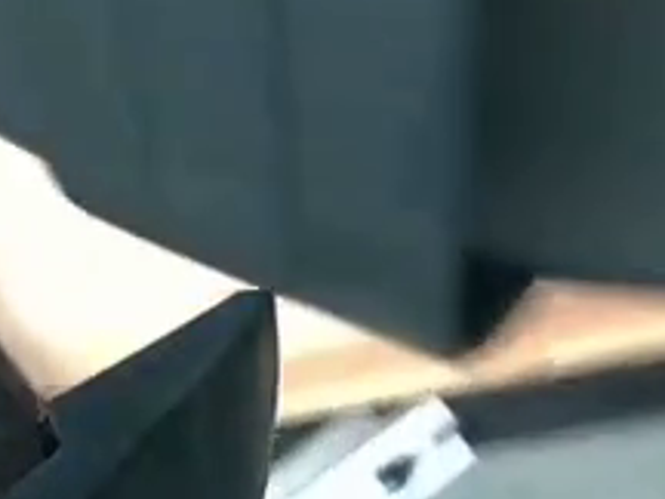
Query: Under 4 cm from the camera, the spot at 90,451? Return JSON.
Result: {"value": false}
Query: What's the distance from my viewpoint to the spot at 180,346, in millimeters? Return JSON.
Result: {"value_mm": 93}
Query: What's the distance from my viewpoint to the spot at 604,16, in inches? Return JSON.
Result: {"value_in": 6.8}
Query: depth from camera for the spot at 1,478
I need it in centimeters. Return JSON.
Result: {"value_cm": 6.9}
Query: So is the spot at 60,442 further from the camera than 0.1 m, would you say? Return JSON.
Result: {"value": false}
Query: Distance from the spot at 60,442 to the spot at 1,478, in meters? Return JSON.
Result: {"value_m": 0.006}
